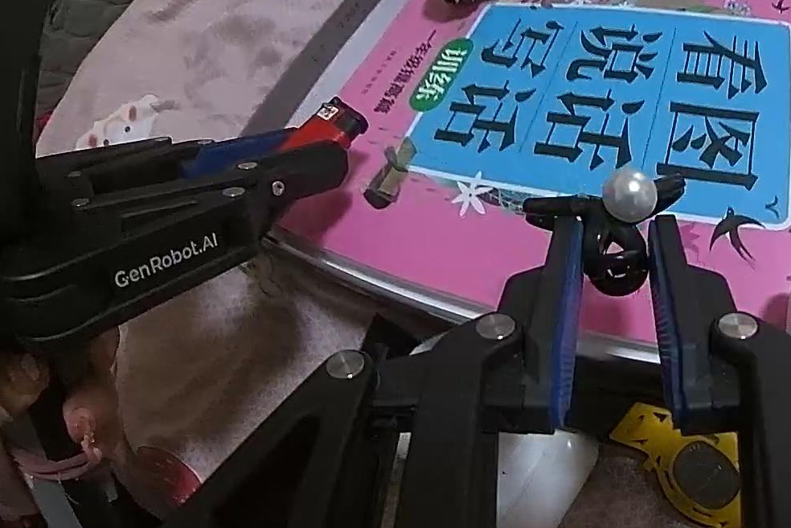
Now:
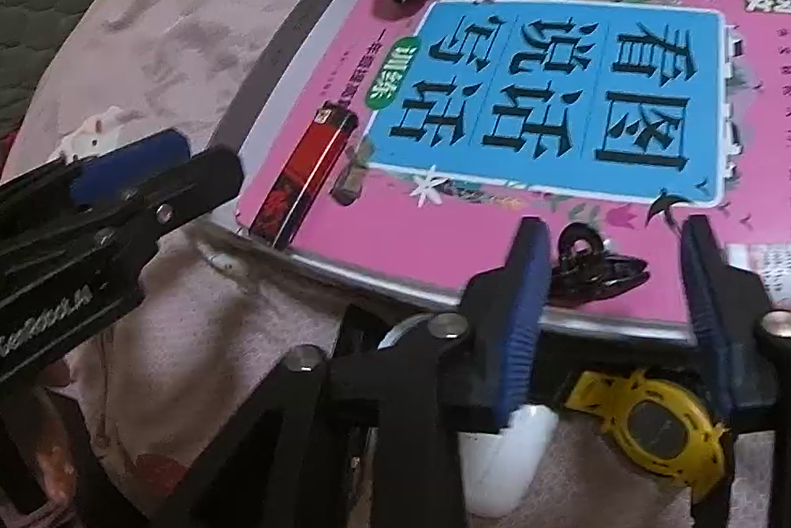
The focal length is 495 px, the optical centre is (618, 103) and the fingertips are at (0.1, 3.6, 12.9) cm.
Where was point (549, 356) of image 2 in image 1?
[588, 383]
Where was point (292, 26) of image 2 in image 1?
[336, 23]
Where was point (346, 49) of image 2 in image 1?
[392, 49]
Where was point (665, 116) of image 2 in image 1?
[734, 130]
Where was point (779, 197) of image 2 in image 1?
out of view
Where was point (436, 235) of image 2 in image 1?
[476, 246]
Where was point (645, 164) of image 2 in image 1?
[711, 181]
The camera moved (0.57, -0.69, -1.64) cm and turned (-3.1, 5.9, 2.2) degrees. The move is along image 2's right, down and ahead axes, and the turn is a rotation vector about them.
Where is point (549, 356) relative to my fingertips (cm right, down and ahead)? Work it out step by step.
Match in image 1: (588, 383)
Lens distortion: too large to triangulate
Estimated depth ≈ 14.9 cm
Right of the camera ≈ -2.3 cm
Down from the camera ≈ 8.5 cm
From the fingertips = (right, down, depth) − fingertips = (-2.3, 8.5, 14.9) − (0.1, 3.6, 12.9) = (-2.4, 4.9, 2.0) cm
Between the fingers? no
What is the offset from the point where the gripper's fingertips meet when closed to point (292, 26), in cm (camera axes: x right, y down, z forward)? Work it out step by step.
Match in image 1: (336, 23)
Lens distortion: too large to triangulate
Estimated depth ≈ 24.0 cm
Right of the camera ≈ -19.0 cm
Down from the camera ≈ -4.4 cm
From the fingertips = (right, down, depth) − fingertips = (-19.0, -4.4, 24.0) − (0.1, 3.6, 12.9) = (-19.1, -8.0, 11.1) cm
Between the fingers? no
